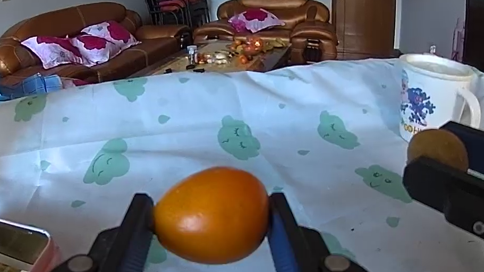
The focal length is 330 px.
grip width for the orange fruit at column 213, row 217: 37 millimeters
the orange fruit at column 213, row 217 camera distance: 96 millimeters
